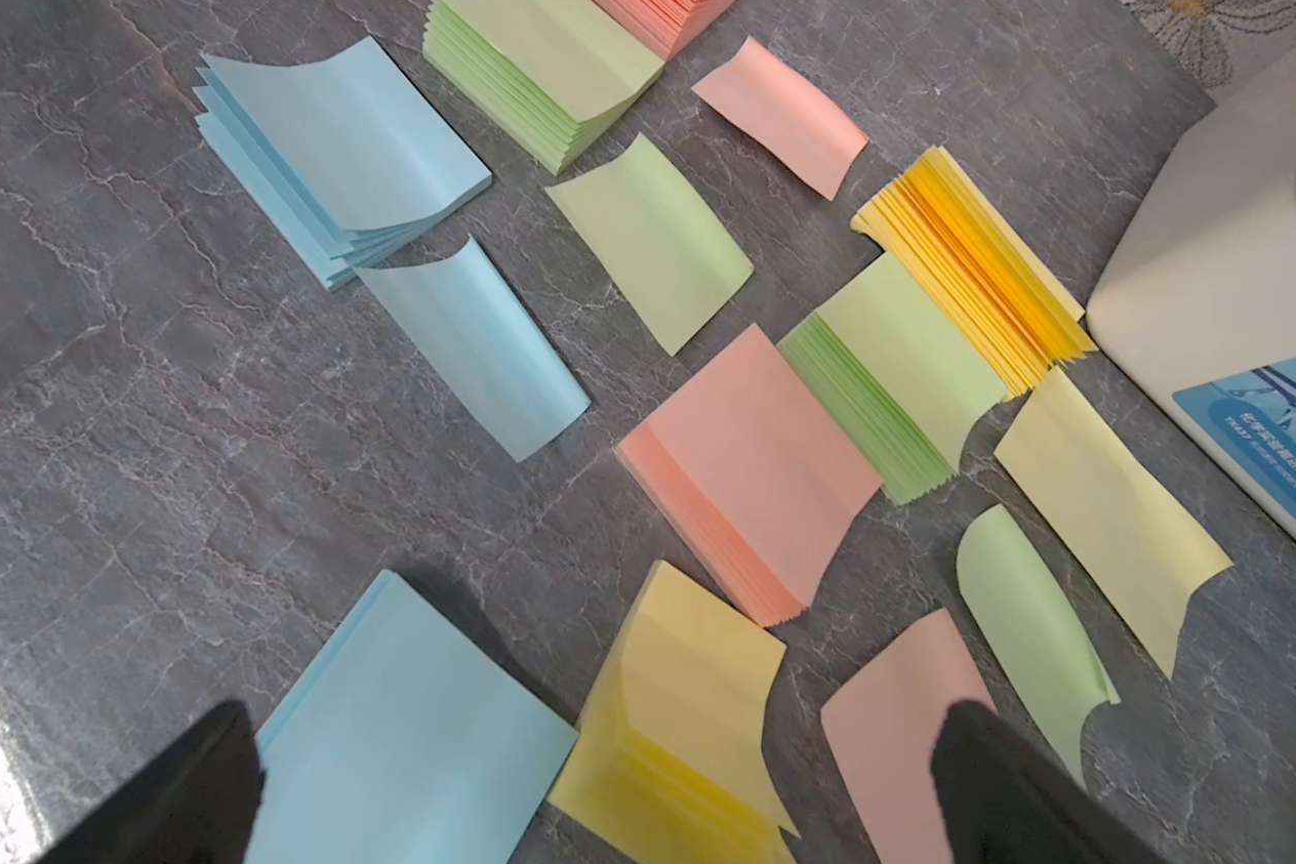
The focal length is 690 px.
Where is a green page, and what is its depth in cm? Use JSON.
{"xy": [1017, 603], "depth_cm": 27.7}
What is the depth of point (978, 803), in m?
0.090
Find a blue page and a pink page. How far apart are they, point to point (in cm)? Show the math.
Blue page: pixel (456, 307), depth ≈ 26.9 cm
Pink page: pixel (757, 90), depth ≈ 34.7 cm
Gap across the image ≈ 17.1 cm
Depth gap = 34.7 - 26.9 = 7.8 cm
Total distance = sqrt(gap across the image^2 + depth gap^2) = sqrt(17.1^2 + 7.8^2) = 18.8 cm
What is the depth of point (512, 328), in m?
0.271
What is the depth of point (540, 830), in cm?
21.3
